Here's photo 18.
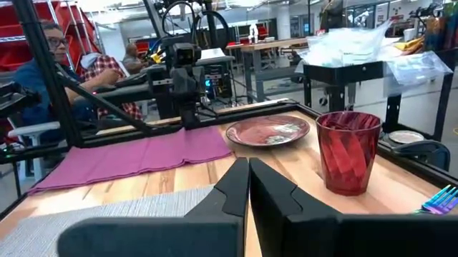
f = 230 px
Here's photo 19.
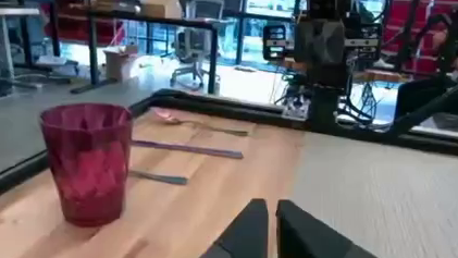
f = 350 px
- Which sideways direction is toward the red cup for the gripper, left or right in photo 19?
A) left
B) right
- A
